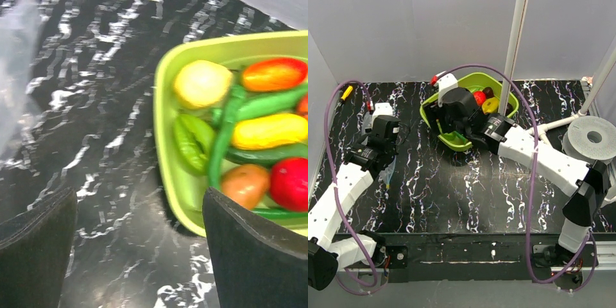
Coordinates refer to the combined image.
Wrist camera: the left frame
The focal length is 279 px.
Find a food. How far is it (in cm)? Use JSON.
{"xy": [267, 131], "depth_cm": 40.2}
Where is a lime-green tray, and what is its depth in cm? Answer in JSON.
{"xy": [166, 147], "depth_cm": 36.6}
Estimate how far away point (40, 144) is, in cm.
44.8
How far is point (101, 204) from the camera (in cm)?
42.1
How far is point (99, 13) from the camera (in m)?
0.51
